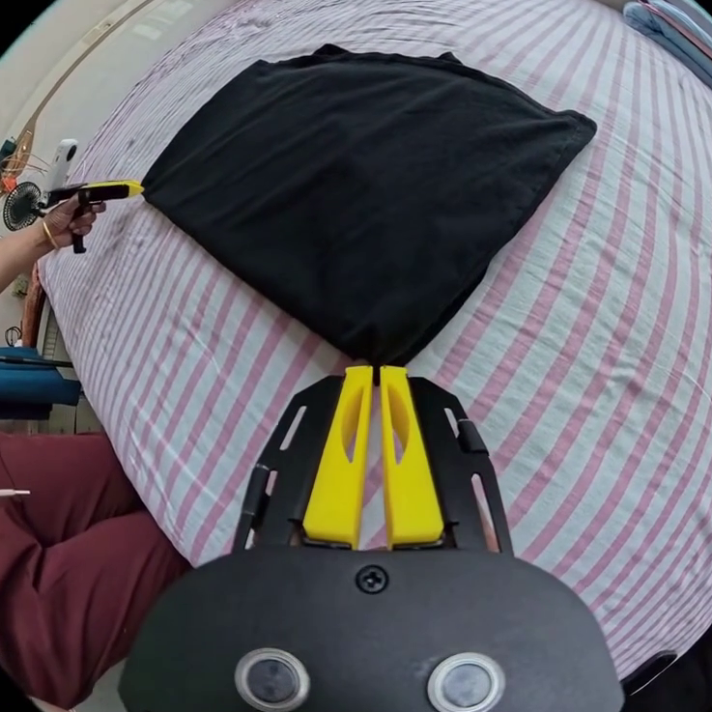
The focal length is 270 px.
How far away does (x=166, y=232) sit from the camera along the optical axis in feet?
1.24

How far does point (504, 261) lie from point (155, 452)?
1.648 feet

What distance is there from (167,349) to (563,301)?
0.48m

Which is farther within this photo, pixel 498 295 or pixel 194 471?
pixel 194 471

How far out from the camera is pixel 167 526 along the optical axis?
0.30 meters

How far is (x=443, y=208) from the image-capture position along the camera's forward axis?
0.732 ft

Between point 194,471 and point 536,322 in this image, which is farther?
point 194,471

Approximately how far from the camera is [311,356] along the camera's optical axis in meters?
0.27

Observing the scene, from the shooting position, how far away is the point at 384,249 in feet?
0.77

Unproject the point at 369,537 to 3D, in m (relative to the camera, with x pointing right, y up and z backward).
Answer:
(0.011, -0.180, -0.232)

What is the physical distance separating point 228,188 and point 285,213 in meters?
0.14

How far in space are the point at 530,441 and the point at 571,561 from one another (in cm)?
14.1

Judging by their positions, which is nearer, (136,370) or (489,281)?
(489,281)

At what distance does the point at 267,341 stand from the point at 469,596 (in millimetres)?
280

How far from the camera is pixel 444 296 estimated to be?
221 mm

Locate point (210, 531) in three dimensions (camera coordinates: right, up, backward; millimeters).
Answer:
(-198, -227, -282)

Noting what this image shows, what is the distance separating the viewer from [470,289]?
222 mm

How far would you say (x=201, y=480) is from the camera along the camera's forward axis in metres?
0.29

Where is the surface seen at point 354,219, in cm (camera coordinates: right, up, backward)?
(-0.3, 13.2, -24.5)

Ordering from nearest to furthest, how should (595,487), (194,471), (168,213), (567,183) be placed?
(595,487)
(567,183)
(194,471)
(168,213)

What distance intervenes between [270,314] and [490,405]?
236 millimetres

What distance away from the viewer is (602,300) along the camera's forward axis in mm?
184

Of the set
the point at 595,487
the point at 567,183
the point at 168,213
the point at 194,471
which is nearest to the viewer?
the point at 595,487
